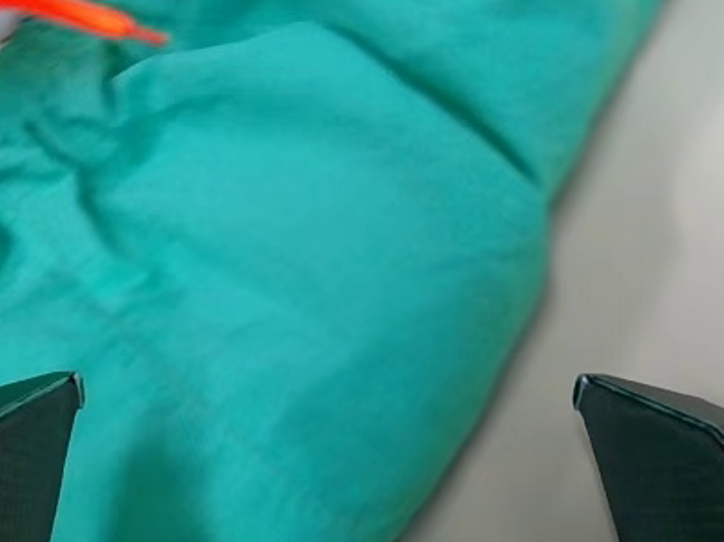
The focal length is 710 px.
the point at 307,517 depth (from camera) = 10 centimeters.
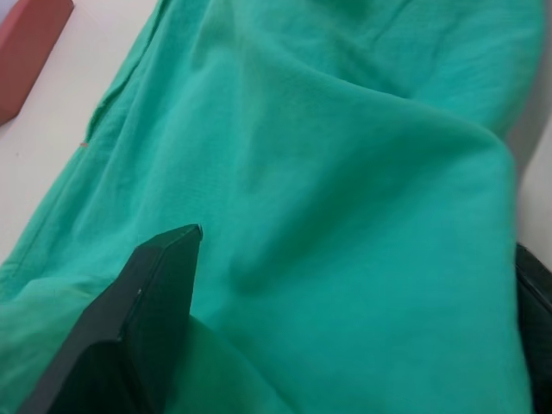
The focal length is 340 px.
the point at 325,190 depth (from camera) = 8 centimeters.
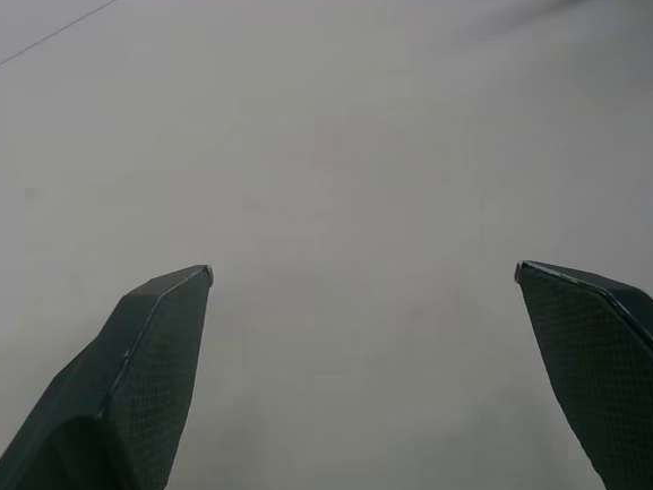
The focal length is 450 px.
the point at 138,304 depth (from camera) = 7 centimeters.
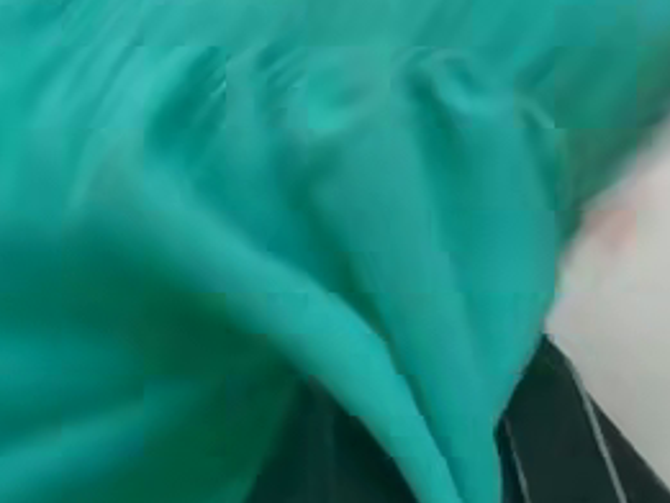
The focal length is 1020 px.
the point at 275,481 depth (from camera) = 7 centimeters.
